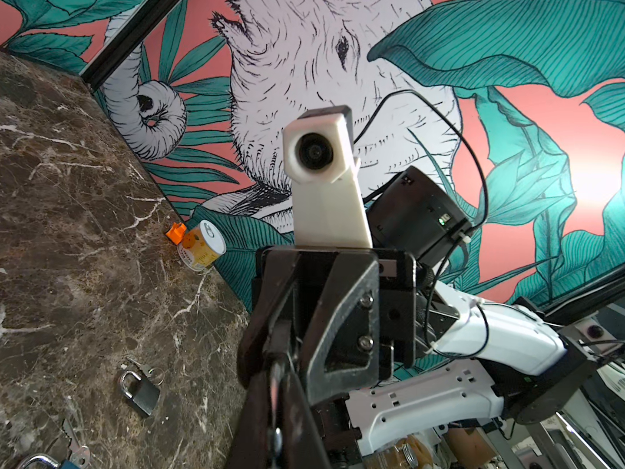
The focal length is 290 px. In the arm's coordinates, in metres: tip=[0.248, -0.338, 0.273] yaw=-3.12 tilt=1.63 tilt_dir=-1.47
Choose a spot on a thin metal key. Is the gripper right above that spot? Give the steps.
Thin metal key: at (274, 440)
Spot straight below the gripper: below the image
Gap right in the image ≈ -0.010 m
Gap up in the image ≈ -0.024 m (measured in the arm's xy plane; from this camera angle, the point appears above the landing spot)
Image right, in the arm's axes = (cos(yaw), sin(yaw)) = (cos(-3.12), sin(-3.12)) = (-1.000, -0.022)
Image up, in the arm's axes = (-sin(yaw), cos(yaw)) = (0.022, -1.000)
Move = gap right × image right + gap up × image up = -0.010 × (-1.000, -0.022) + (-0.024) × (0.022, -1.000) = (0.009, 0.024) m
Target = tip + move = (0.248, -0.338) + (0.009, 0.024) = (0.257, -0.314) m
Distance to move = √(0.009² + 0.024²) = 0.026 m
Lined up (within 0.02 m)? 0.026 ≥ 0.02, so no
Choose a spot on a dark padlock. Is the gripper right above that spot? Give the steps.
Dark padlock: at (140, 390)
Spot straight below the gripper: below the image
Gap right in the image ≈ 0.062 m
Gap up in the image ≈ 0.181 m
Image right, in the arm's axes = (cos(yaw), sin(yaw)) = (cos(-3.12), sin(-3.12)) = (-1.000, -0.022)
Image up, in the arm's axes = (-sin(yaw), cos(yaw)) = (0.022, -1.000)
Move = gap right × image right + gap up × image up = 0.062 × (-1.000, -0.022) + 0.181 × (0.022, -1.000) = (-0.058, -0.182) m
Target = tip + move = (0.248, -0.338) + (-0.058, -0.182) = (0.190, -0.520) m
Distance to move = √((-0.058)² + (-0.182)²) = 0.191 m
Lined up (within 0.02 m)? 0.191 ≥ 0.02, so no
